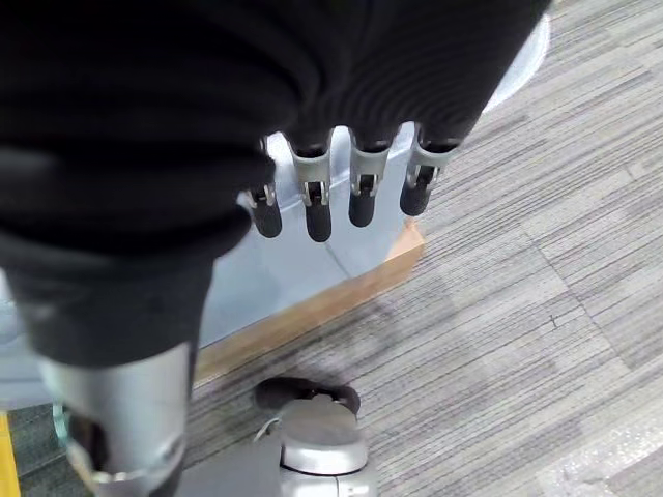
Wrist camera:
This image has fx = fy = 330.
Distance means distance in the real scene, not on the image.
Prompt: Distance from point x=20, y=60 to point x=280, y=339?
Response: Approximately 22.1 inches

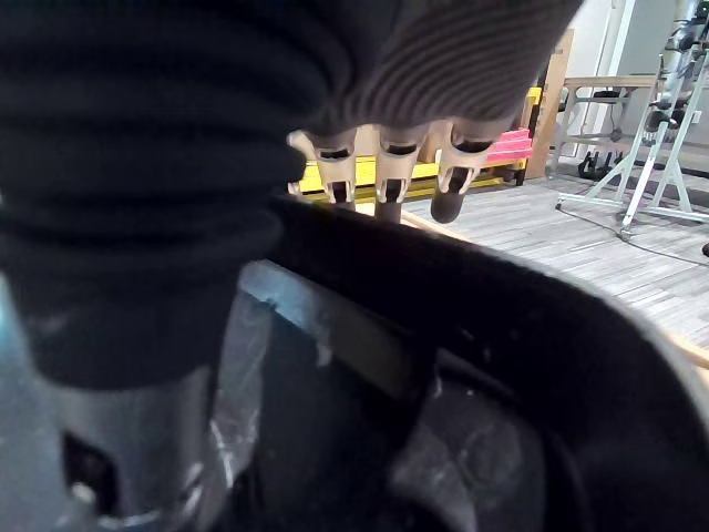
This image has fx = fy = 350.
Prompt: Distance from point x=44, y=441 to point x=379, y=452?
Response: Approximately 4.5 inches

